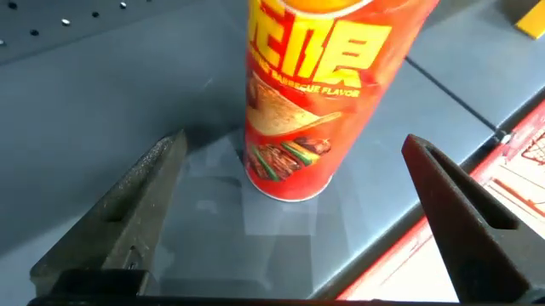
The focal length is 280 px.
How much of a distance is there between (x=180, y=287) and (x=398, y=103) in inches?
8.39

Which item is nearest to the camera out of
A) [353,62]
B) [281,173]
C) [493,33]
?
[353,62]

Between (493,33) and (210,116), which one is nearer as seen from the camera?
(210,116)

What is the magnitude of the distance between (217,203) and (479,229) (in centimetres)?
13.9

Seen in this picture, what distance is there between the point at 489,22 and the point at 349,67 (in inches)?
12.77

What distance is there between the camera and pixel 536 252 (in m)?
0.069

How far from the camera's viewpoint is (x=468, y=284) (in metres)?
0.080

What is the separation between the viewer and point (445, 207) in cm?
9.1

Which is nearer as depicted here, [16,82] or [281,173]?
[281,173]

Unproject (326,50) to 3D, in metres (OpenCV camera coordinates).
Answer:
(0.017, -0.034, 0.087)

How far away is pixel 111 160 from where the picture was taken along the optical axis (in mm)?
187

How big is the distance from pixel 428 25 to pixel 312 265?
0.280 metres

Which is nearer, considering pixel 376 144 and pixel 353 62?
pixel 353 62

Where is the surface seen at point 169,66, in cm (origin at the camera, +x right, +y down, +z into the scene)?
(-8.4, -7.5, 22.9)

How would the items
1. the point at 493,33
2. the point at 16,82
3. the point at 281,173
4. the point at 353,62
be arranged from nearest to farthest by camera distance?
the point at 353,62
the point at 281,173
the point at 16,82
the point at 493,33

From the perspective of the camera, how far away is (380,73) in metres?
0.096

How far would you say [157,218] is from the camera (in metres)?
0.094

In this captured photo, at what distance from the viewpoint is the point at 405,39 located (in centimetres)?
8.7

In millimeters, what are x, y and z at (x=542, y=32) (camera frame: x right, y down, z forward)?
(286, -132, 290)

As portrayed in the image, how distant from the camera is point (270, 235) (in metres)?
0.173

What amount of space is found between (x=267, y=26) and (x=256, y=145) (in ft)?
0.223

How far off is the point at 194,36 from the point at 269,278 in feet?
0.690

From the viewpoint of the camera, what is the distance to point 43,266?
0.063m
